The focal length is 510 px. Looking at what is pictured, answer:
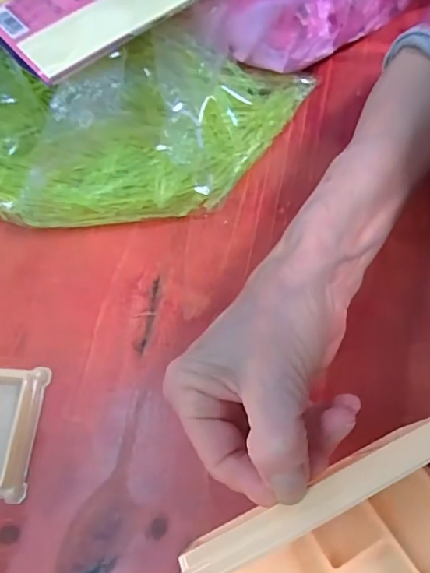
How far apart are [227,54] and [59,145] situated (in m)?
0.135

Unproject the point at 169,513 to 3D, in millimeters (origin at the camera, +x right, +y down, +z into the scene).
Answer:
(-24, 134, 293)

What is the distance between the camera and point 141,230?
37.4 centimetres

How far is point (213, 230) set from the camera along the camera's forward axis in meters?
0.362

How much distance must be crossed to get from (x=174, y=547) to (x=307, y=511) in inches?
5.08

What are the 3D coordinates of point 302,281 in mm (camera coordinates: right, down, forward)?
(37, -1, 201)

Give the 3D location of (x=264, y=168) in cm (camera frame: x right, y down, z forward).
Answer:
(4.0, -8.3, 37.7)

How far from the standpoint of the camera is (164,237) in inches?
14.51

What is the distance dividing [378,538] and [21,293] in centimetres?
27.7

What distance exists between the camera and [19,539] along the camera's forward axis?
302 millimetres

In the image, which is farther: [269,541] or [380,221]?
[380,221]

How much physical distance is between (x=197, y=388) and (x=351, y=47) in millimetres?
321

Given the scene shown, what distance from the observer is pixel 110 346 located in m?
0.341

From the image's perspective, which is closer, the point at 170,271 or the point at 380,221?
the point at 380,221

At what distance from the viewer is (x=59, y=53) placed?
32.6 centimetres

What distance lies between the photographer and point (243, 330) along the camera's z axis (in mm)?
206

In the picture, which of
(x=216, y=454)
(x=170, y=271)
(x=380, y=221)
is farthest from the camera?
(x=170, y=271)

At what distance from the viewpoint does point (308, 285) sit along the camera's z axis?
0.659 ft

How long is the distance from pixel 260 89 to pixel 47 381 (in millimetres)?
245

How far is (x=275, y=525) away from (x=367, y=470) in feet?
0.140

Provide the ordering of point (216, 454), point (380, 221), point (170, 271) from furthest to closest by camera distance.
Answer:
1. point (170, 271)
2. point (380, 221)
3. point (216, 454)

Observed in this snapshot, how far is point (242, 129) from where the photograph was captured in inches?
14.52

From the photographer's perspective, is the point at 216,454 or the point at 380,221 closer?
the point at 216,454
